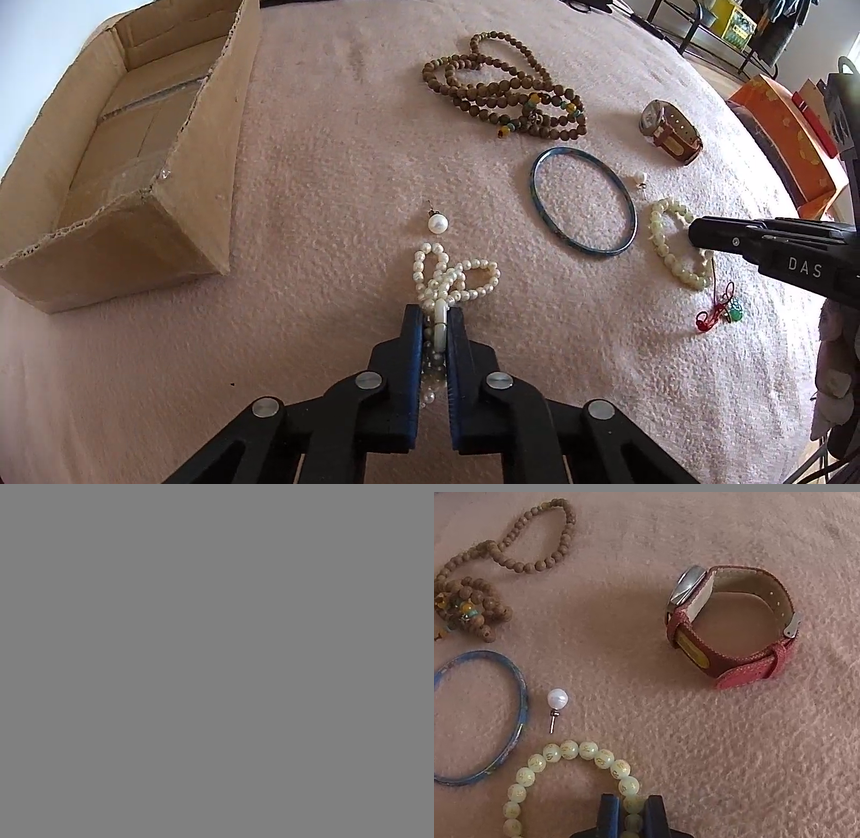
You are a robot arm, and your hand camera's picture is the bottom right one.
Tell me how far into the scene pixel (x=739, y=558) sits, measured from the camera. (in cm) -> 18.4 cm
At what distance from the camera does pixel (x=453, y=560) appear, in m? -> 0.211 m
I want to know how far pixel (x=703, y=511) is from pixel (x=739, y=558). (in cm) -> 5.5 cm
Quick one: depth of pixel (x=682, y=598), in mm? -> 143 mm
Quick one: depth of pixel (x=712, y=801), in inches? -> 4.6 in
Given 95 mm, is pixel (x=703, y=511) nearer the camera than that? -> no
